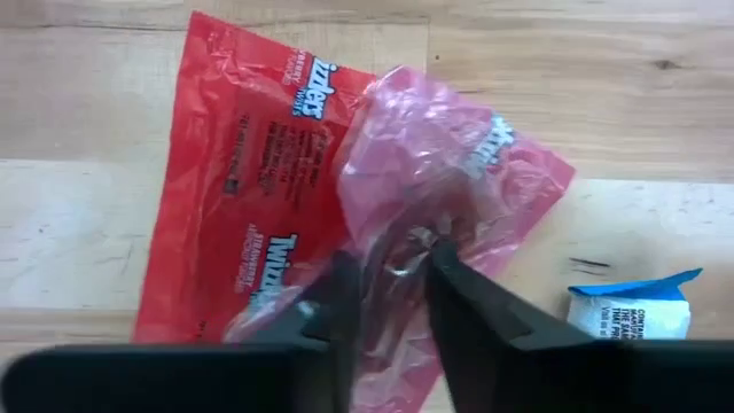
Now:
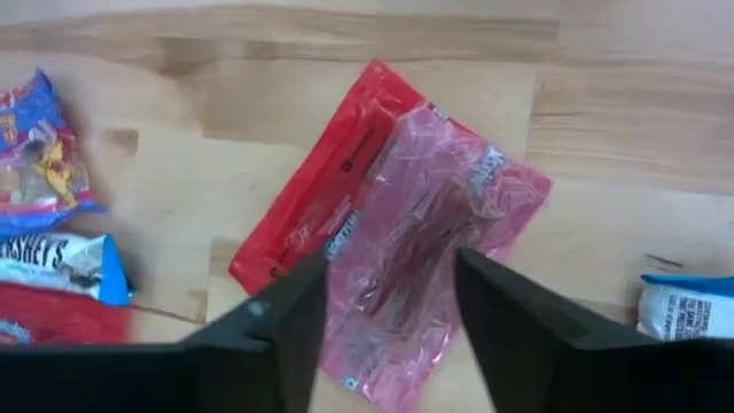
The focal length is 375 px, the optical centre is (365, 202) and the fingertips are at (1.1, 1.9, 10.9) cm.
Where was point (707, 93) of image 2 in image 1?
[626, 59]
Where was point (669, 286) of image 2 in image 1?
[599, 296]
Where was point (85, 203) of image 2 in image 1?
out of view
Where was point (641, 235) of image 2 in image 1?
[565, 236]
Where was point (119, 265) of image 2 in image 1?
out of view
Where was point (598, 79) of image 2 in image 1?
[503, 45]
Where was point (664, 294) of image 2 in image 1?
[595, 307]
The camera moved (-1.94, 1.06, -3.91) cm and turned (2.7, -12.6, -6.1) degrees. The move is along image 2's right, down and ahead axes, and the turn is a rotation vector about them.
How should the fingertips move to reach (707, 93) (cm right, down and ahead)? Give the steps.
In image 1: (626, 59)
Lens distortion: small
With the camera's turn undone = (626, 59) rotated by (-2.7, 12.6, 6.1) degrees = (784, 89)
Disparity in x = 784 - 707 = 77 px
Pixels from centre = 784 - 365 = 419 px
Depth = (focal length * move right - pixels from centre * move ahead) / disparity = (375 * (-1.94) - 419 * (-3.91)) / 77 = (-727.5 - (-1638.29)) / 77 = 910.79 / 77 = 11.8 cm
Right of the camera ~ 10.9 cm
Down from the camera ~ -3.5 cm
From the fingertips = (right, down, depth) - fingertips = (10.9, -3.5, 11.8) - (1.1, 1.9, 10.9) = (9.8, -5.4, 0.9) cm
Between the fingers? no
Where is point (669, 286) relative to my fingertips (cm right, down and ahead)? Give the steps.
In image 1: (599, 296)
Lens distortion: small
With the camera's turn undone = (599, 296) rotated by (-2.7, 12.6, 6.1) degrees = (724, 369)
Disparity in y = 369 - 286 = 83 px
Pixels from centre = 369 - 202 = 167 px
Depth = (focal length * move down - pixels from centre * move ahead) / disparity = (375 * 1.06 - 167 * (-3.91)) / 83 = (397.5 - (-652.97)) / 83 = 1050.47 / 83 = 12.7 cm
Right of the camera = (x - centre x) * depth / focal length = (669 - 365) * 12.7 / 375 = 10.3 cm
Down from the camera = (y - centre y) * depth / focal length = (286 - 202) * 12.7 / 375 = 2.8 cm
From the fingertips = (right, down, depth) - fingertips = (10.3, 2.8, 12.7) - (1.1, 1.9, 10.9) = (9.2, 0.9, 1.8) cm
Between the fingers? no
